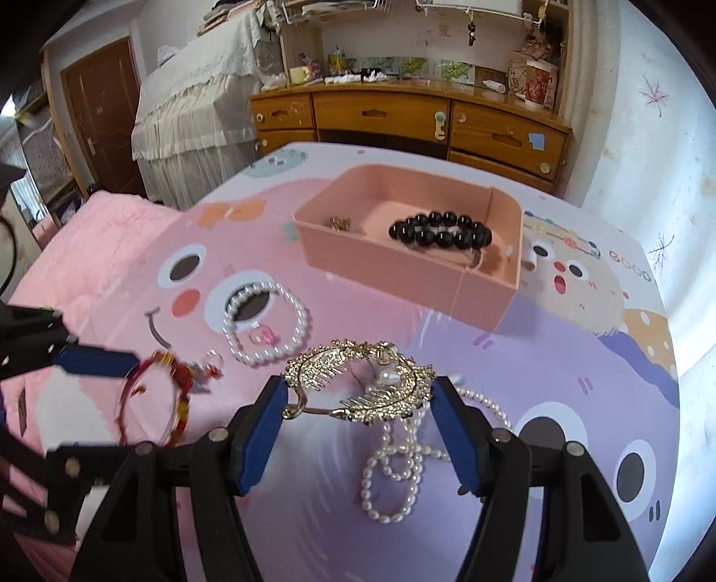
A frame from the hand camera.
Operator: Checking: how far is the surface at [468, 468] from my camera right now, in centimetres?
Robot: 6.8
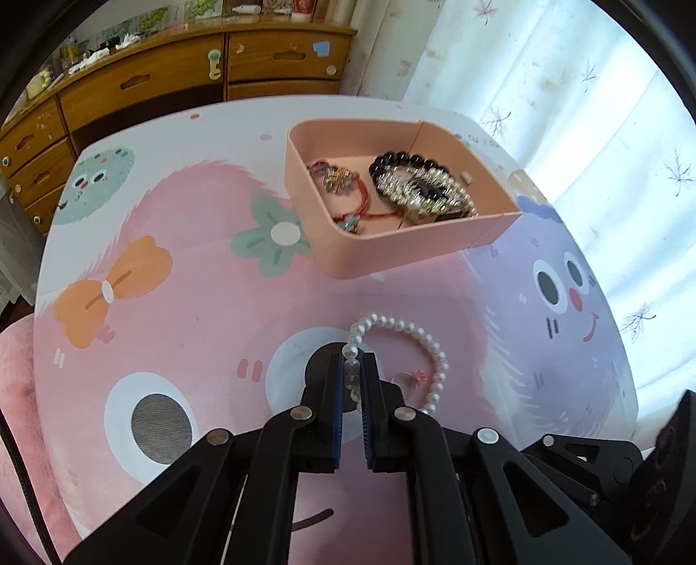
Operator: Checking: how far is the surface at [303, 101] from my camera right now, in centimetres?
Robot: 28.3
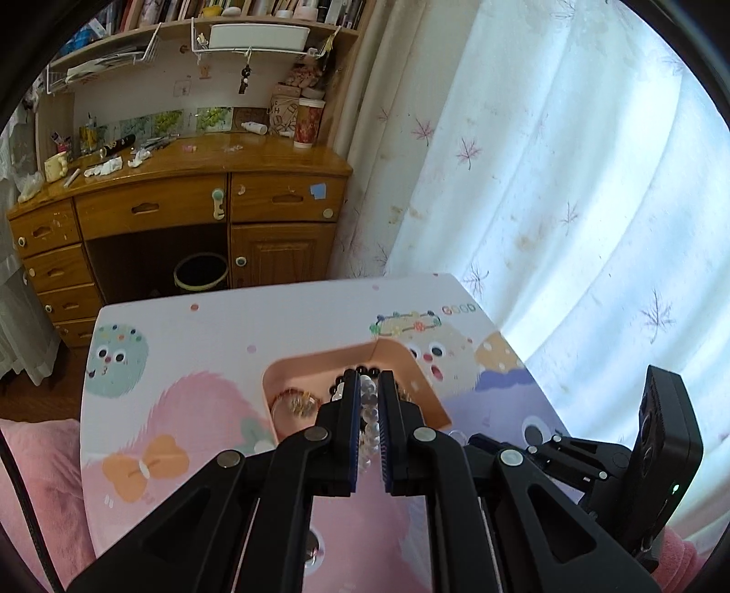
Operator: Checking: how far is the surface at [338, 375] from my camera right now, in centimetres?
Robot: 32.5
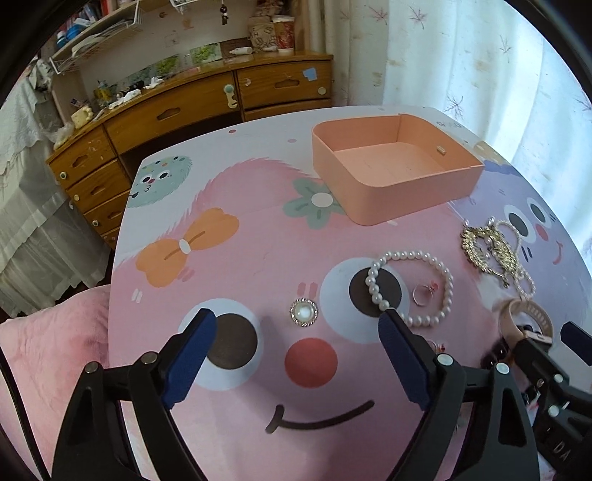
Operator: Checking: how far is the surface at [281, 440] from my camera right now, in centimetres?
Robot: 10.6
